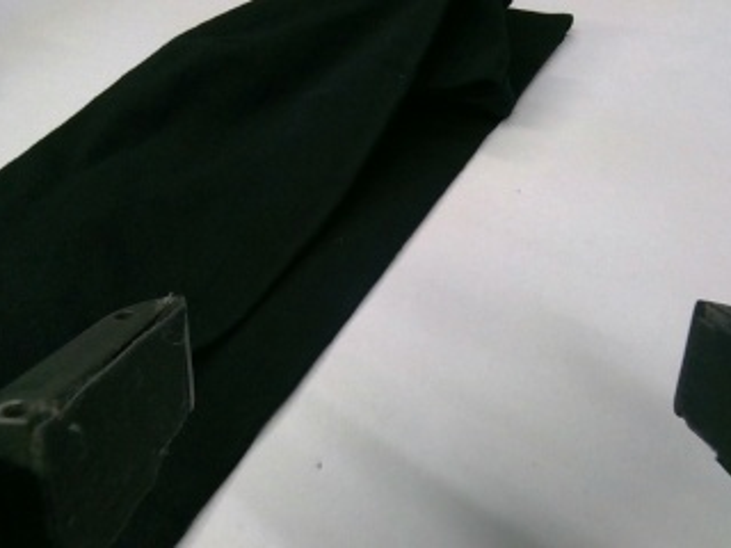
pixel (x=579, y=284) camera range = 17.3 cm
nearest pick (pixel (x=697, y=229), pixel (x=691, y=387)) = pixel (x=691, y=387)
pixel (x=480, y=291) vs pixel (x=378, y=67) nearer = pixel (x=480, y=291)
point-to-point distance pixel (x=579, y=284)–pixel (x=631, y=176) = 6.0 cm
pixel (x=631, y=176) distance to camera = 19.8 cm
